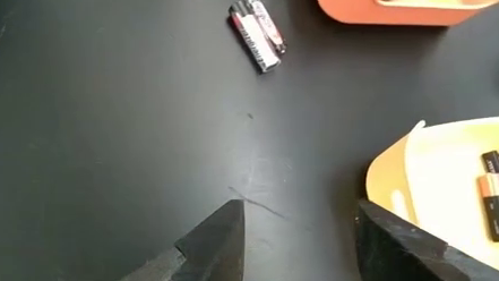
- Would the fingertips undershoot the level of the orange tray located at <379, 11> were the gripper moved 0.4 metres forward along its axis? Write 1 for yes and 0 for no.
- 0
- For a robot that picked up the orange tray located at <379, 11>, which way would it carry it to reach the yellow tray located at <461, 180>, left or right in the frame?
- Right.
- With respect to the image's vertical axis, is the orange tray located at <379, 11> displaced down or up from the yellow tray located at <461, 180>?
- Up.
